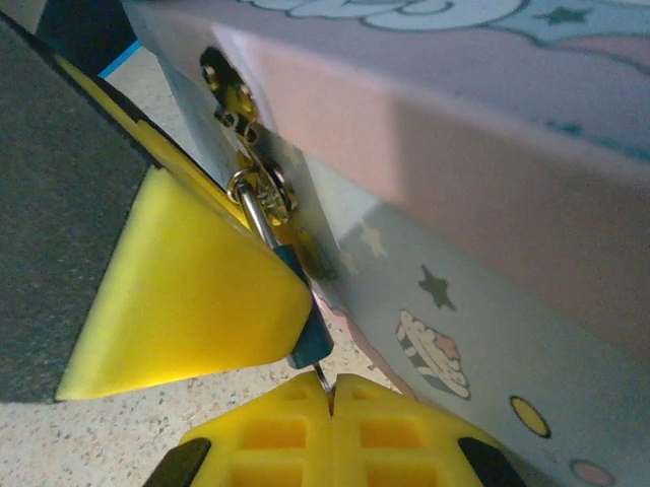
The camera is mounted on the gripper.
Estimate the camera's range to the spot at pixel (149, 394). (in cm)
Answer: 18.5
Which is closer: the spot at pixel (402, 404), the spot at pixel (71, 261)?
Answer: spot at pixel (71, 261)
Compute the depth of the spot at pixel (296, 57) in camera coordinates. (in cm)
Answer: 5.2
I want the depth gap: how far behind the spot at pixel (501, 430) is the spot at pixel (117, 83) in cm?
Answer: 39.5
What depth does the camera see the spot at pixel (297, 216) at in cm?
Answer: 9.0
distance the spot at pixel (296, 57) and the spot at pixel (297, 216)
(in cm)
Answer: 4.3
